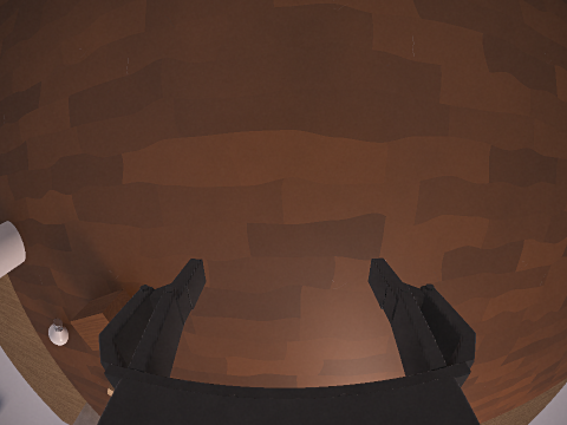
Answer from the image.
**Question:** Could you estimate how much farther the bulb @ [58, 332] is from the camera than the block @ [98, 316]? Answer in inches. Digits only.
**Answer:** 2.4

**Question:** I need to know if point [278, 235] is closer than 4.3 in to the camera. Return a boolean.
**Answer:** false

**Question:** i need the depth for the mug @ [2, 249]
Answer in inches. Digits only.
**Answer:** 8.6

